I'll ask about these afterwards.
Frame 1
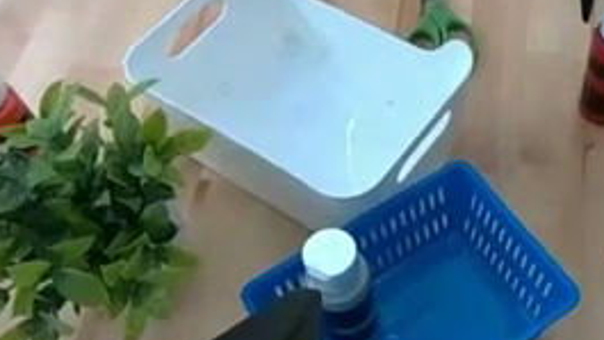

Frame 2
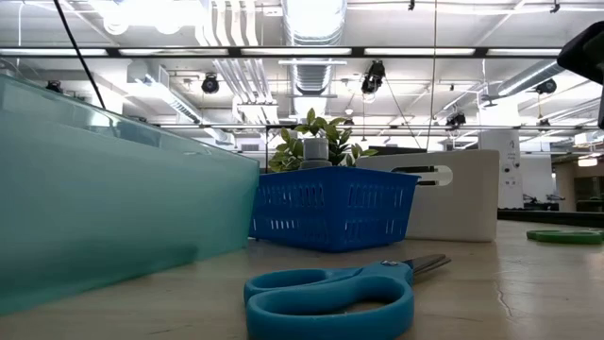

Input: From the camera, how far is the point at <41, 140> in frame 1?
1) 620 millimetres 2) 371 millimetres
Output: 2
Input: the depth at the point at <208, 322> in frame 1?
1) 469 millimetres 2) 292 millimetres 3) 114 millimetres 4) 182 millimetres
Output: 1
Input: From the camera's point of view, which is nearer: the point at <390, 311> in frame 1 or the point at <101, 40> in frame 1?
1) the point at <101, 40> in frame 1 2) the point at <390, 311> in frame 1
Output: 2
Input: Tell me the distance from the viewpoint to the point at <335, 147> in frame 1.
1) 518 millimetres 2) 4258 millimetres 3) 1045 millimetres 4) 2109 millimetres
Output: 1
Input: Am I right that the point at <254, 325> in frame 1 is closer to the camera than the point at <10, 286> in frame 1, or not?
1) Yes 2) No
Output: 1
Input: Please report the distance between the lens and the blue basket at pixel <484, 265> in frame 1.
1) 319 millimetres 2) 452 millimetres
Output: 2
